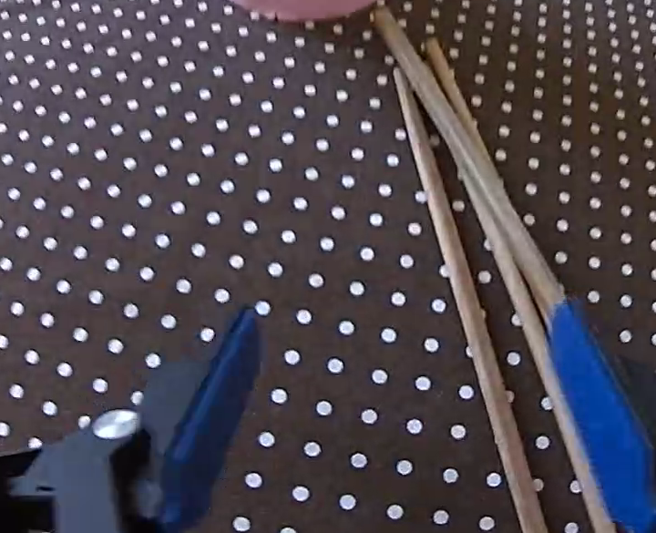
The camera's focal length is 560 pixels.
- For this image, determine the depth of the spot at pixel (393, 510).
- 134 millimetres
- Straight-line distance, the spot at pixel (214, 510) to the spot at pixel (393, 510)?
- 45 millimetres
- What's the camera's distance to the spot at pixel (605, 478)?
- 80 millimetres
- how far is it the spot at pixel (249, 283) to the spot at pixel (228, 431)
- 67 millimetres
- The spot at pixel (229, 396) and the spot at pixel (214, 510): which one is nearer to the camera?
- the spot at pixel (229, 396)
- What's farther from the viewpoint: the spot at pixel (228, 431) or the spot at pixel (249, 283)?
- the spot at pixel (249, 283)
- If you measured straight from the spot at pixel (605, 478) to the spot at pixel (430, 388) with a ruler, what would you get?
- 71 millimetres
